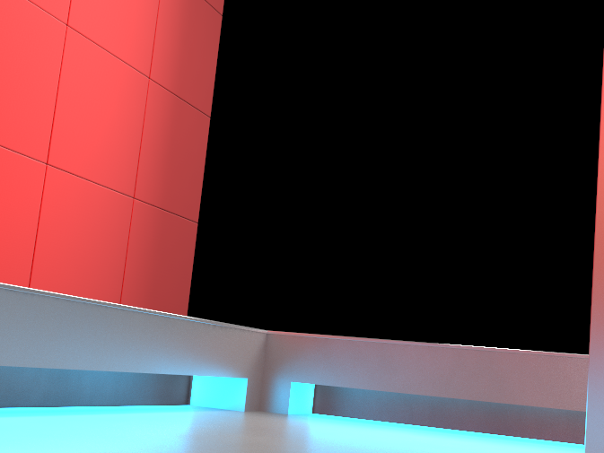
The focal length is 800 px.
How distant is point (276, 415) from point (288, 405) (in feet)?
0.37

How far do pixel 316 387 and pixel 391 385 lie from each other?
38 centimetres

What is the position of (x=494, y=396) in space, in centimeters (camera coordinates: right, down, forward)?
(54, 48, 220)

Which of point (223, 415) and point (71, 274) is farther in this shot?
point (71, 274)

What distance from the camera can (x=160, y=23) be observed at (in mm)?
3363

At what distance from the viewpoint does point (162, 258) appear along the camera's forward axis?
340cm

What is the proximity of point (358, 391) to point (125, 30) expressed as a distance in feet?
5.45

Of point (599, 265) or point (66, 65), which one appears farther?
point (66, 65)

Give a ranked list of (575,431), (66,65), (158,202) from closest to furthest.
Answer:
(575,431), (66,65), (158,202)

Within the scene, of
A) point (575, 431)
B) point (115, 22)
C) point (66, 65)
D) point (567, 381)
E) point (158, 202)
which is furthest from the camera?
point (158, 202)

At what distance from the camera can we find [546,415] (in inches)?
91.5

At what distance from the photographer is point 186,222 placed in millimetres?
3563

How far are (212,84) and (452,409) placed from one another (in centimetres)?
200

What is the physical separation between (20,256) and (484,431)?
159cm

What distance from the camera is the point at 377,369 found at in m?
2.35

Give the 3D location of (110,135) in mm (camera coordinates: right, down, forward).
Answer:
(-723, -345, 3075)

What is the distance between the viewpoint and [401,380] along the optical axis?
2.32m

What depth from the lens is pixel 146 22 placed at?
3.28 metres

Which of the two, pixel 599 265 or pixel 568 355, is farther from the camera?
pixel 568 355

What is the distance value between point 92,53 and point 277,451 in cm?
203

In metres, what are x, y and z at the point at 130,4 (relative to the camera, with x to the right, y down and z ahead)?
(-0.67, -0.86, 3.18)

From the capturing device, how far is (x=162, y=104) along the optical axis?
3388 millimetres

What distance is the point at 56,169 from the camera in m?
2.81
